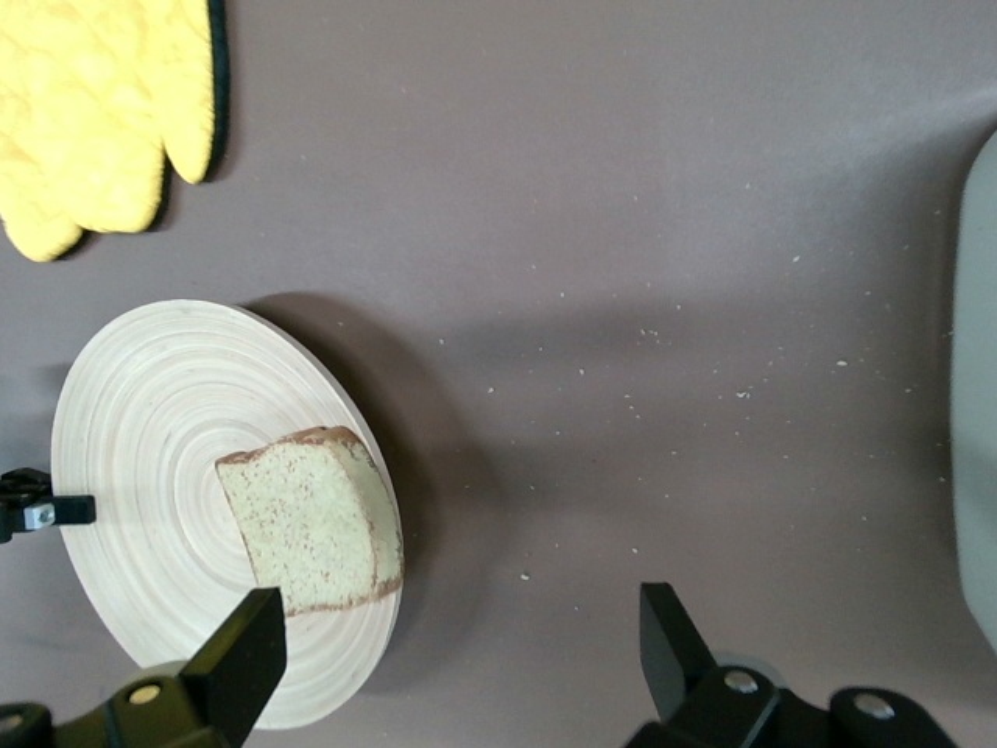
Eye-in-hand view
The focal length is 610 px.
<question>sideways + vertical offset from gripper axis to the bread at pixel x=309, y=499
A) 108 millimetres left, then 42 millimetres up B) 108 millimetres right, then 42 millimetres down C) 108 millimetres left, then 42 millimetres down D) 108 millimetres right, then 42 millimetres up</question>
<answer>C</answer>
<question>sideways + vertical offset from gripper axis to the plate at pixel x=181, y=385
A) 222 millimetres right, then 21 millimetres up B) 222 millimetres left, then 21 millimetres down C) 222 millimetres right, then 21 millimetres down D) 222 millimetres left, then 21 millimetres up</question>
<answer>D</answer>
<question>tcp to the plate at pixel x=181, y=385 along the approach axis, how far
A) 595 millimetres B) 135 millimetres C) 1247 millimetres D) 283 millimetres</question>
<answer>D</answer>
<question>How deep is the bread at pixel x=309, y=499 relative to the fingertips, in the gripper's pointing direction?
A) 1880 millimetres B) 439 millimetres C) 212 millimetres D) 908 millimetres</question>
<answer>C</answer>
